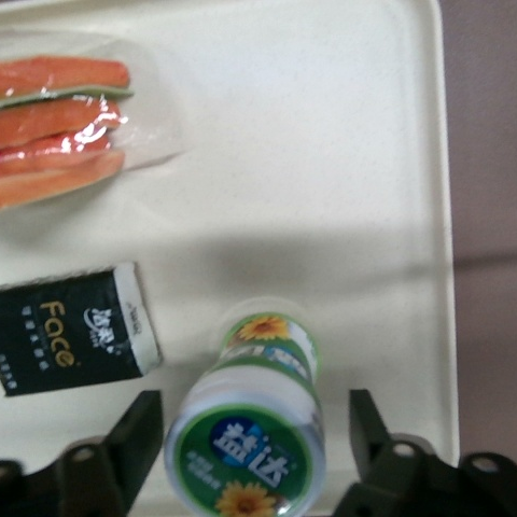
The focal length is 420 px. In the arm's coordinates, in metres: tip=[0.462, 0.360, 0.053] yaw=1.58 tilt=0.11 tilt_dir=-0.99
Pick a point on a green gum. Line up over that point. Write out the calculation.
Green gum: pixel (249, 432)
Where the gripper would land: (258, 401)
Gap right in the picture ≈ 0.001 m
Gap up in the picture ≈ 0.003 m
Picture right, in the arm's axes = (cos(yaw), sin(yaw)) = (cos(1.58), sin(1.58)) = (-0.009, 1.000)
Picture up, in the arm's axes = (-sin(yaw), cos(yaw)) = (-1.000, -0.009)
Move = gap right · picture right + gap up · picture up = 0.001 · (-0.009, 1.000) + 0.003 · (-1.000, -0.009) = (-0.003, 0.001) m
Target = tip + move = (0.462, 0.360) + (-0.003, 0.001) = (0.459, 0.361) m
Distance to move = √((-0.003)² + 0.001²) = 0.003 m
Already lined up (within 0.02 m)? 0.003 < 0.02, so yes
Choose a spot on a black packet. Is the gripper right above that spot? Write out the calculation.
Black packet: pixel (66, 329)
Where the gripper would land: (258, 401)
Gap right in the picture ≈ -0.093 m
Gap up in the picture ≈ 0.017 m
Picture right, in the arm's axes = (cos(yaw), sin(yaw)) = (cos(1.58), sin(1.58)) = (-0.009, 1.000)
Picture up, in the arm's axes = (-sin(yaw), cos(yaw)) = (-1.000, -0.009)
Move = gap right · picture right + gap up · picture up = -0.093 · (-0.009, 1.000) + 0.017 · (-1.000, -0.009) = (-0.016, -0.093) m
Target = tip + move = (0.462, 0.360) + (-0.016, -0.093) = (0.446, 0.267) m
Distance to move = √((-0.016)² + (-0.093)²) = 0.094 m
Lined up (within 0.02 m)? 0.094 ≥ 0.02, so no
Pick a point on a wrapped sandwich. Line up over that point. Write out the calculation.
Wrapped sandwich: pixel (27, 129)
Where the gripper would land: (258, 401)
Gap right in the picture ≈ -0.082 m
Gap up in the picture ≈ 0.101 m
Picture right, in the arm's axes = (cos(yaw), sin(yaw)) = (cos(1.58), sin(1.58)) = (-0.009, 1.000)
Picture up, in the arm's axes = (-sin(yaw), cos(yaw)) = (-1.000, -0.009)
Move = gap right · picture right + gap up · picture up = -0.082 · (-0.009, 1.000) + 0.101 · (-1.000, -0.009) = (-0.100, -0.083) m
Target = tip + move = (0.462, 0.360) + (-0.100, -0.083) = (0.362, 0.277) m
Distance to move = √((-0.100)² + (-0.083)²) = 0.130 m
Already lined up (within 0.02 m)? 0.130 ≥ 0.02, so no
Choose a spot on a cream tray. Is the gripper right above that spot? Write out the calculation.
Cream tray: pixel (312, 162)
Where the gripper would land: (258, 401)
Gap right in the picture ≈ 0.019 m
Gap up in the picture ≈ 0.090 m
Picture right, in the arm's axes = (cos(yaw), sin(yaw)) = (cos(1.58), sin(1.58)) = (-0.009, 1.000)
Picture up, in the arm's axes = (-sin(yaw), cos(yaw)) = (-1.000, -0.009)
Move = gap right · picture right + gap up · picture up = 0.019 · (-0.009, 1.000) + 0.090 · (-1.000, -0.009) = (-0.090, 0.018) m
Target = tip + move = (0.462, 0.360) + (-0.090, 0.018) = (0.372, 0.378) m
Distance to move = √((-0.090)² + 0.018²) = 0.092 m
Lined up (within 0.02 m)? 0.092 ≥ 0.02, so no
